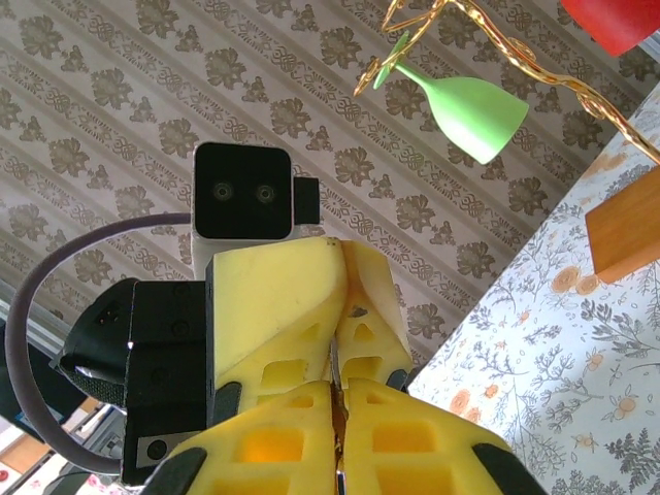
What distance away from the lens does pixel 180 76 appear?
0.675m

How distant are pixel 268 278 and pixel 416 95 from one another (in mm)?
660

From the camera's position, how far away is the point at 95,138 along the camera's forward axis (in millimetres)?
690

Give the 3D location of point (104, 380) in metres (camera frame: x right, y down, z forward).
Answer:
(-0.117, 0.068, 0.203)

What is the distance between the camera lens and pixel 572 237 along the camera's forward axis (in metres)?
0.529

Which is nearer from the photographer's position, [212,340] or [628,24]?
[212,340]

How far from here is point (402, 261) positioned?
719 mm

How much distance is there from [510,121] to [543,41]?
12.75 inches

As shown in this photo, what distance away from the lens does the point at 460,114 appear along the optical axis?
0.468 m

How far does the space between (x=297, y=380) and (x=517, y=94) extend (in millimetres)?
722

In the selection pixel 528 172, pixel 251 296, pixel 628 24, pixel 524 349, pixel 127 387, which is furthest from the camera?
pixel 528 172

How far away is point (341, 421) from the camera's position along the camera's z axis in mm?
73

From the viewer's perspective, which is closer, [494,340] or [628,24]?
[628,24]

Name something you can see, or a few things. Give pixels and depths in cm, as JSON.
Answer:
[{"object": "key", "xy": [335, 376], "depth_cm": 9.1}]

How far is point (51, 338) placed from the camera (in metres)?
0.715

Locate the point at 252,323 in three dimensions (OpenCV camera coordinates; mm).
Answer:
(-18, 17, 89)

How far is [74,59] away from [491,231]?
0.772m

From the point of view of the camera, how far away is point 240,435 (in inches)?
2.66
